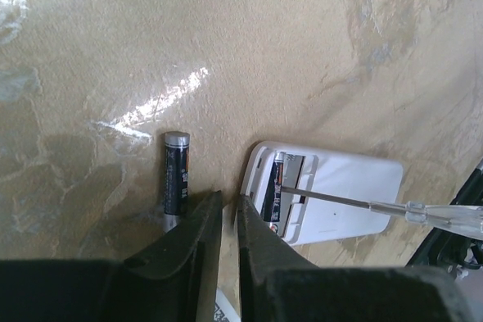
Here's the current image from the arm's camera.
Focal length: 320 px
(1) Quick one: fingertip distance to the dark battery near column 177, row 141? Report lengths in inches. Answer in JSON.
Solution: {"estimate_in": 1.6}
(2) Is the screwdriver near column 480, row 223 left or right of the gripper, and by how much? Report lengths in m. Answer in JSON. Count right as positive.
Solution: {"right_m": 0.097}
